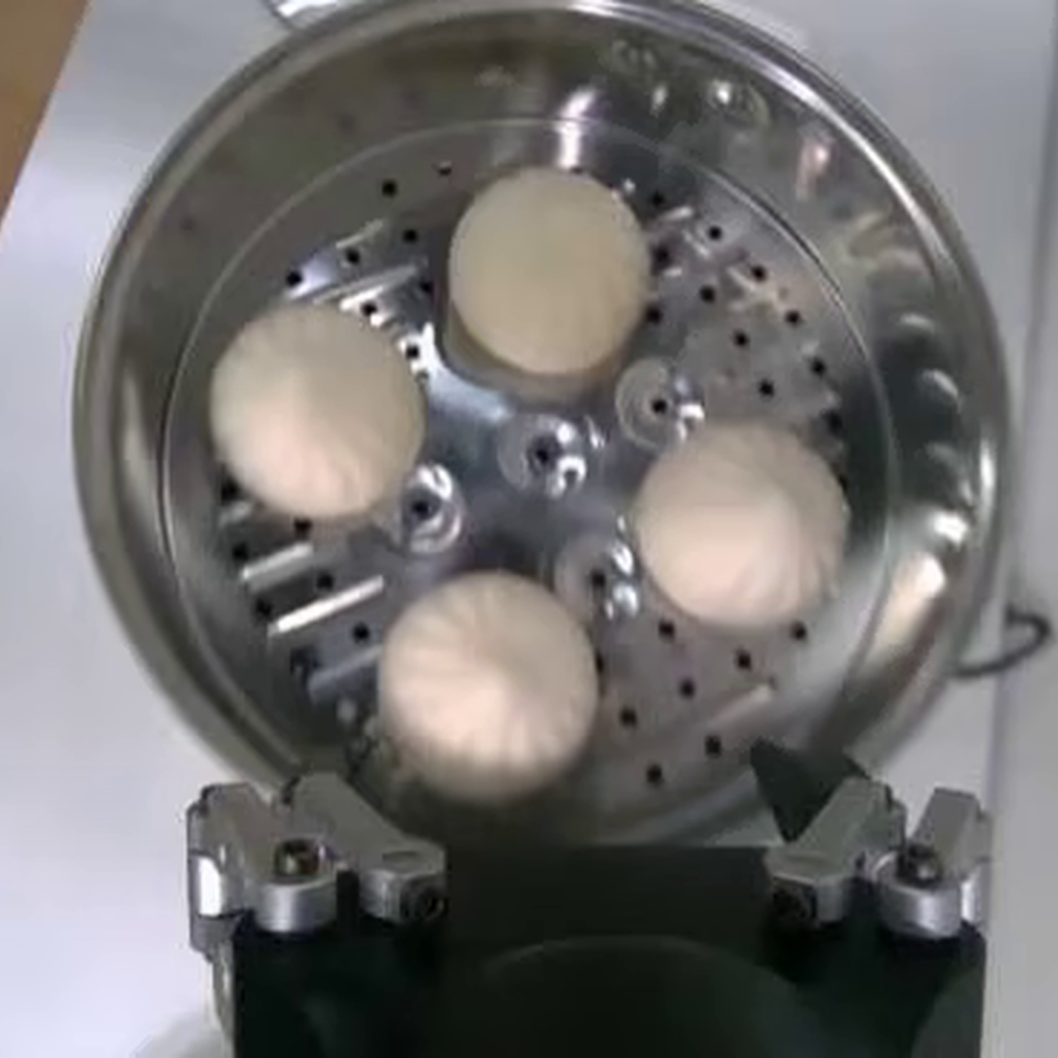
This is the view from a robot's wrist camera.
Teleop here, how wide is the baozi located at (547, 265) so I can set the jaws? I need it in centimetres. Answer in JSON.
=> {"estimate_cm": 7.3}
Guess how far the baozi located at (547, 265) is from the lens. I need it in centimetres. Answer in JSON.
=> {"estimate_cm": 34.1}
